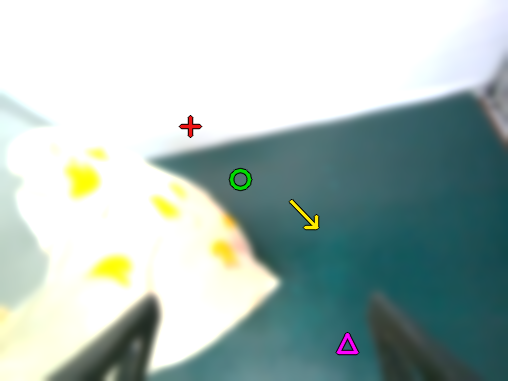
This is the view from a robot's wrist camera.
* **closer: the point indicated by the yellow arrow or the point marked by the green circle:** The point indicated by the yellow arrow.
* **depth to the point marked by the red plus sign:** 0.661 metres.
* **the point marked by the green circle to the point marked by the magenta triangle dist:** 0.403 metres.
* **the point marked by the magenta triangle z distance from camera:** 0.343 metres.
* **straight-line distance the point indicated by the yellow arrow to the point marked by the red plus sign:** 0.467 metres.
